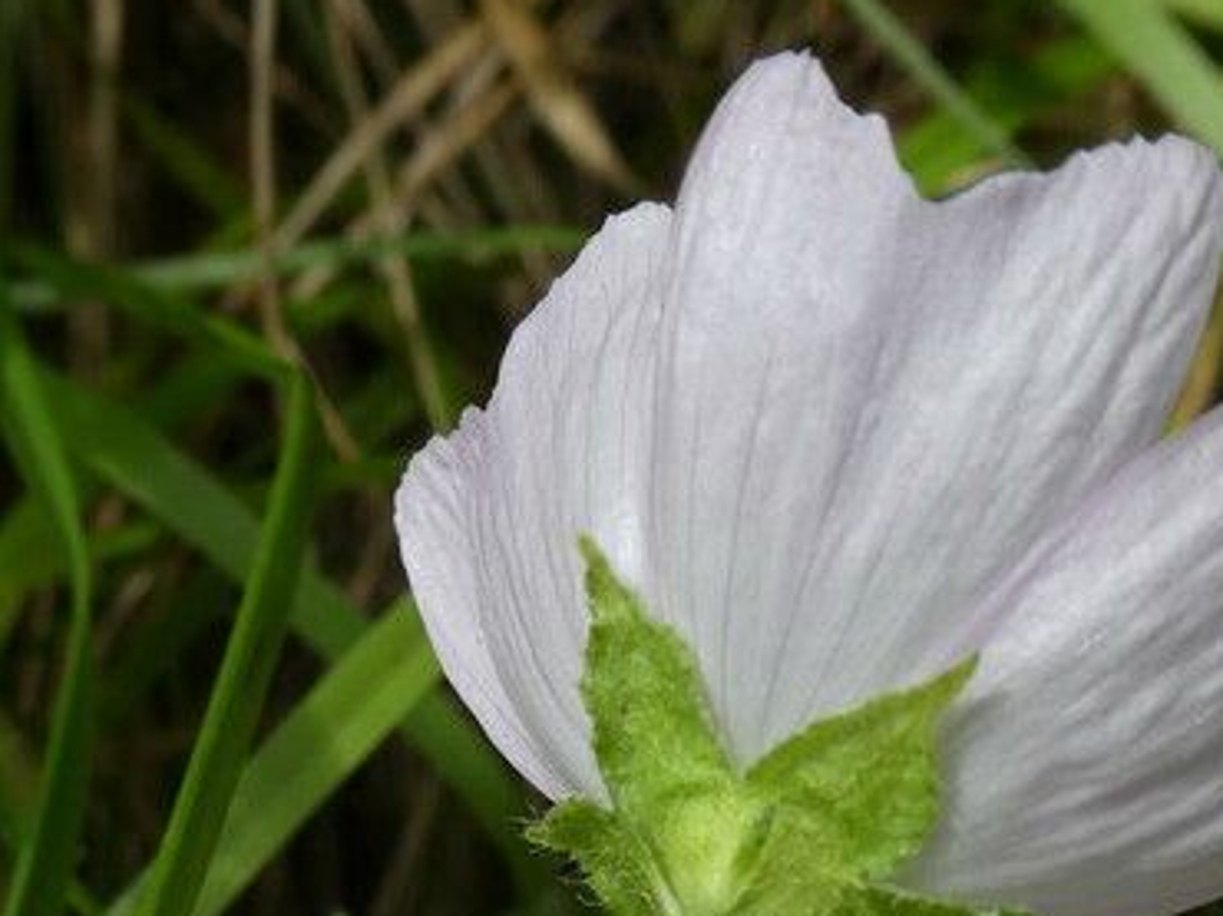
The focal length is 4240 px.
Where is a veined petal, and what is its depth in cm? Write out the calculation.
Location: (894, 388)
Edge pixels: (702, 659), (1138, 143)
Apparent span = √((1138 − 702)² + (659 − 143)²) = 676 px
Physical span ≈ 2.3 cm
Distance from the camera = focal length × physical span / apparent span = 4240 × 2.3 / 676 = 14.4 cm
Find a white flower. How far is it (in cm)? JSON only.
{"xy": [943, 514], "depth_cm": 14.8}
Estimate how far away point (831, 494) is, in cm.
14.8
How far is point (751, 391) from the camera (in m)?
0.148
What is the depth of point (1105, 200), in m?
0.146
